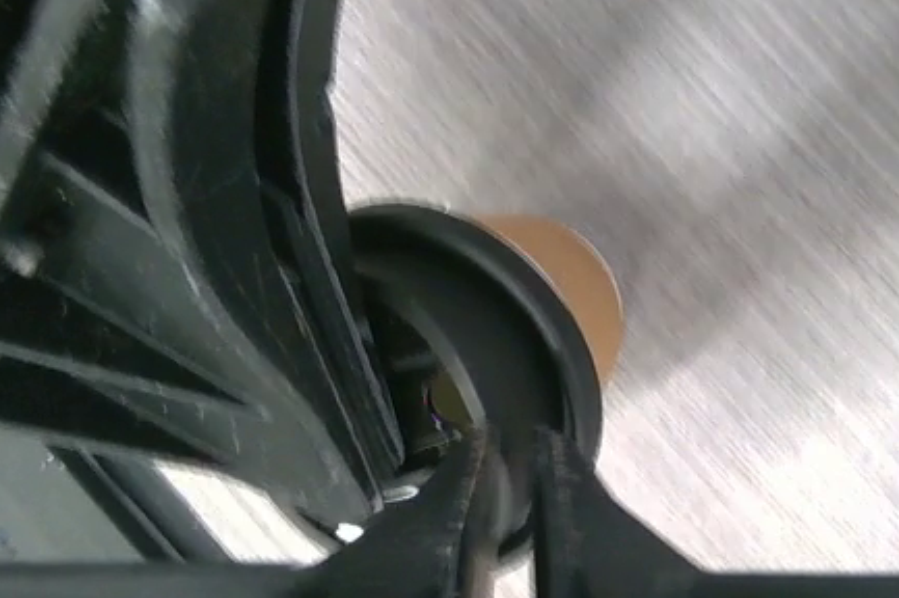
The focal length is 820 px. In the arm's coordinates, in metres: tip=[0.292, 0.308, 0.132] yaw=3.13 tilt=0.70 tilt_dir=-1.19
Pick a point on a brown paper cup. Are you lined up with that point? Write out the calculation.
Brown paper cup: pixel (580, 277)
Going straight down, the gripper lands at: (515, 452)
Offset right in the image ≈ -0.009 m, ignoring height (the point only appears right of the landing spot because of the viewpoint)
Offset up in the image ≈ 0.021 m
Image right, in the arm's axes = (cos(yaw), sin(yaw)) = (cos(3.13), sin(3.13)) = (-1.000, 0.012)
Image up, in the arm's axes = (-sin(yaw), cos(yaw)) = (-0.012, -1.000)
Move = offset right · image right + offset up · image up = -0.009 · (-1.000, 0.012) + 0.021 · (-0.012, -1.000) = (0.009, -0.021) m
New position = tip + move = (0.292, 0.308) + (0.009, -0.021) = (0.301, 0.287) m
Distance to move = √(0.009² + (-0.021)²) = 0.023 m
Lined up (within 0.02 m)? 0.023 ≥ 0.02, so no
